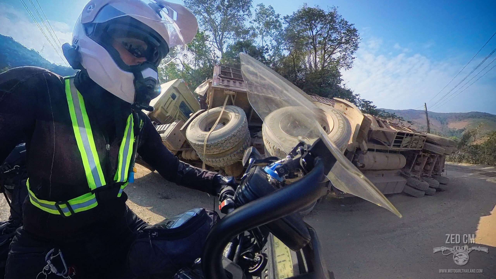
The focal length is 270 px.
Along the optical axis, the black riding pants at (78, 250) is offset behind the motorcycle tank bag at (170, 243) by 0.122m.
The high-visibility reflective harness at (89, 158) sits 0.841m from the camera.
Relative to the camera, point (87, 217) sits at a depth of 0.868m.
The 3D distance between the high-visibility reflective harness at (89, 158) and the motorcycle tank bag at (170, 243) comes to 0.363m.
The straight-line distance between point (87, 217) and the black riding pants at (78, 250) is 0.130m.
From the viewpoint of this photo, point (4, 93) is 0.748m away.
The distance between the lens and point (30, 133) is 0.825m.
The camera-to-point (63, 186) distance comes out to 0.829m.
